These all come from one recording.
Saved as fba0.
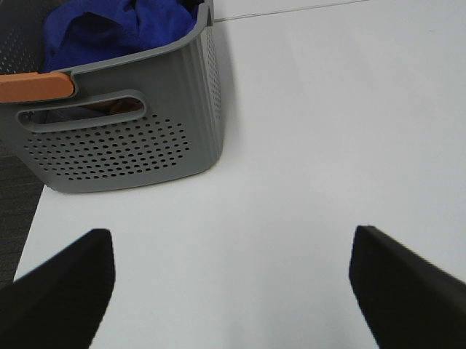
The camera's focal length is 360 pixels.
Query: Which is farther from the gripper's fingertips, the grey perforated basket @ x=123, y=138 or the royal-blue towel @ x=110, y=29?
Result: the royal-blue towel
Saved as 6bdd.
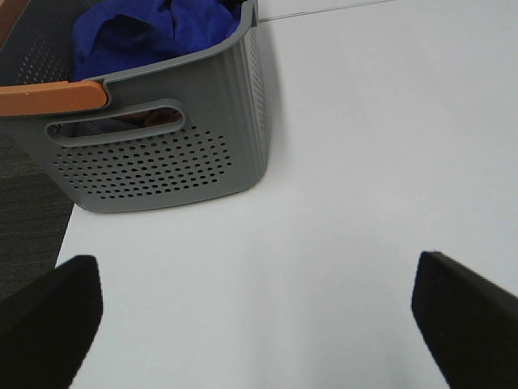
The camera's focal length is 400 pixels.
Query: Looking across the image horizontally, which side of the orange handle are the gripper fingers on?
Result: right
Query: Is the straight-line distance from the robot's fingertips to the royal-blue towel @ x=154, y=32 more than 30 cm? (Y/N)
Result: Y
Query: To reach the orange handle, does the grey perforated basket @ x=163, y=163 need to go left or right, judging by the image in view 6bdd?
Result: left
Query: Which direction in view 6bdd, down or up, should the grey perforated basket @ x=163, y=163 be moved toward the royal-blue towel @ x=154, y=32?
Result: up
